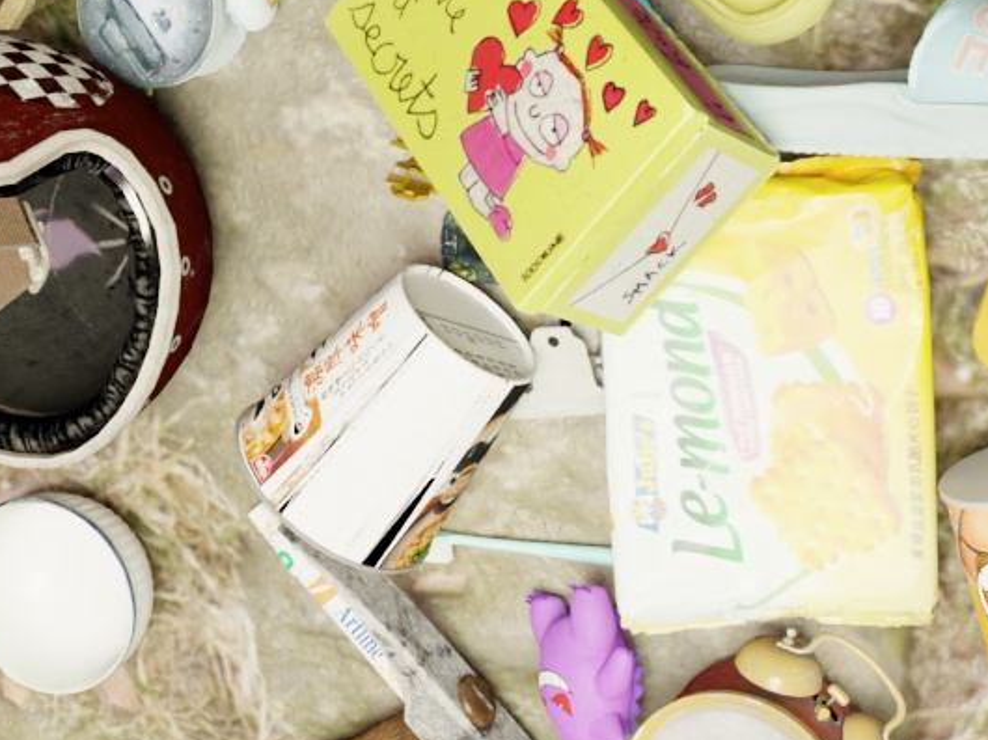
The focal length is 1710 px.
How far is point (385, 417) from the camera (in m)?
0.819
